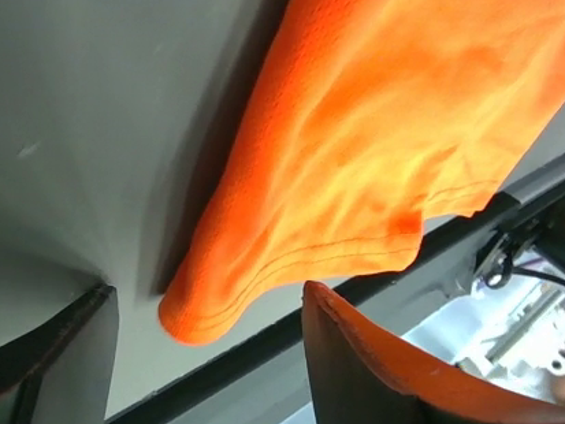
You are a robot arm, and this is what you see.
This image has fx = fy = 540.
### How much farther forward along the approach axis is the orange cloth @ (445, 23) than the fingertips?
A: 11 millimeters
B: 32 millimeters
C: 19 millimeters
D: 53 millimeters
D

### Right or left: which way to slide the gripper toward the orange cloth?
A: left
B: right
B

